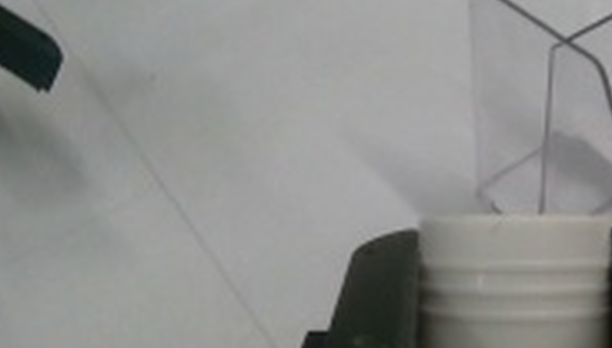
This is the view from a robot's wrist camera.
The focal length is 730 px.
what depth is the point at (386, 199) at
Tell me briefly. From the viewpoint of this photo, the point at (386, 199) is 12.0in away.
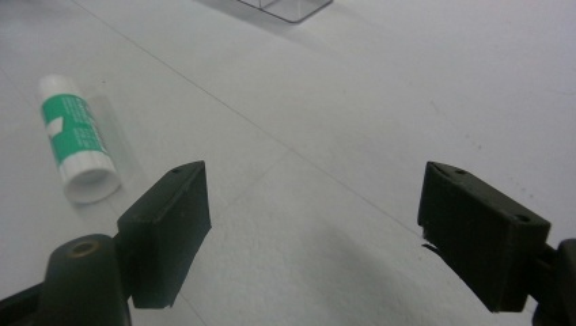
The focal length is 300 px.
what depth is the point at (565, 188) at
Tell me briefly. From the viewpoint of this photo, the point at (565, 188) is 6.0in away.
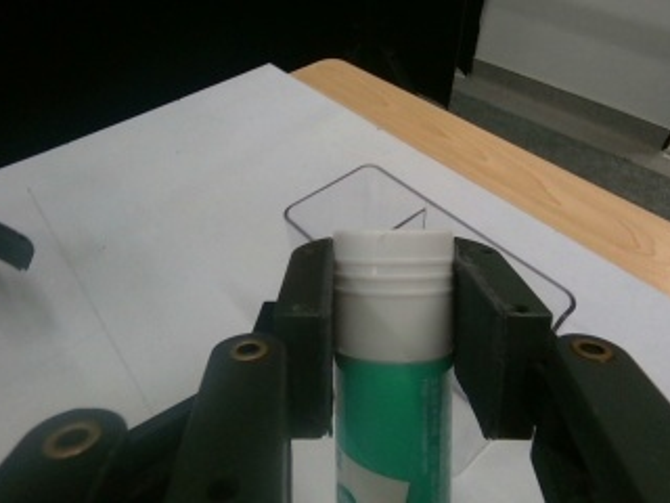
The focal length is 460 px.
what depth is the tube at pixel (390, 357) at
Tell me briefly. From the viewpoint of this photo, the tube at pixel (390, 357) is 3.4in away.
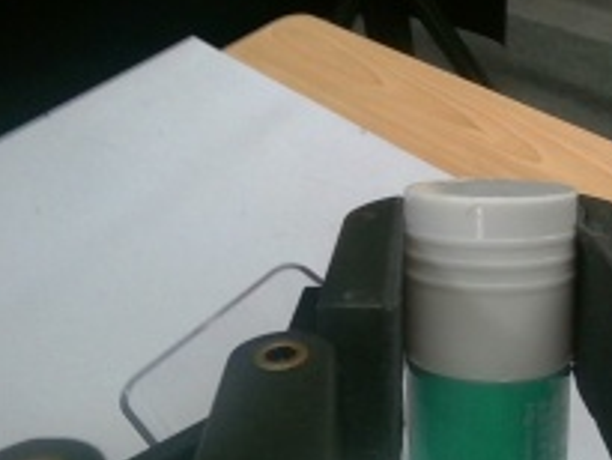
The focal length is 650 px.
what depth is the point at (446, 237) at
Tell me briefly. From the viewpoint of this photo, the point at (446, 237) is 3.4in away.
